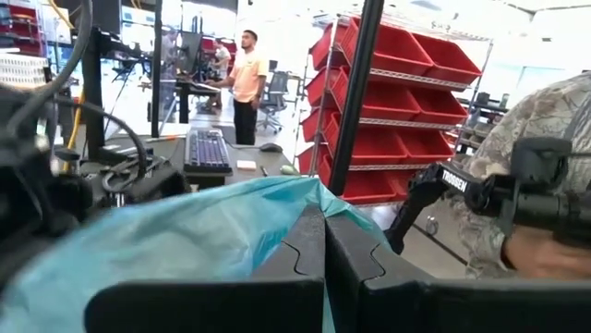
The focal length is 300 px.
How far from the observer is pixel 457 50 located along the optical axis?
7.690 ft

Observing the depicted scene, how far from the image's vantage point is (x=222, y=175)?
1018 mm

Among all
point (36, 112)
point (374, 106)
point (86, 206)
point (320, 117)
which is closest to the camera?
point (36, 112)

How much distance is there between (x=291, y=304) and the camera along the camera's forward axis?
35 millimetres

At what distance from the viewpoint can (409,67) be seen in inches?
79.83

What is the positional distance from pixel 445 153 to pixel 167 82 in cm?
232.5

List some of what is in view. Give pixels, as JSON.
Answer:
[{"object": "patterned sleeve", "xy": [525, 116]}]

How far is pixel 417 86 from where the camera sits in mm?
2247

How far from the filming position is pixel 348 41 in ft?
6.865

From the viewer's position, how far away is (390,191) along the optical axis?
242.7 centimetres

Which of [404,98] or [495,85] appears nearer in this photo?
[404,98]

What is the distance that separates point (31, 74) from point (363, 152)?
2.200 meters

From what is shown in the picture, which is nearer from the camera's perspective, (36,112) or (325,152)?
(36,112)

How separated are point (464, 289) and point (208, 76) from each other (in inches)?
152.66

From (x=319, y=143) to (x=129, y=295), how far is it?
2510mm

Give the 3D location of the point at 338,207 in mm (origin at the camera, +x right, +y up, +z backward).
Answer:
(14, -13, -104)

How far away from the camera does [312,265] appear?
64mm

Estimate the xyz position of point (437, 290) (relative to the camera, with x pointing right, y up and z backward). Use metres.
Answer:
(0.017, -0.015, -0.037)
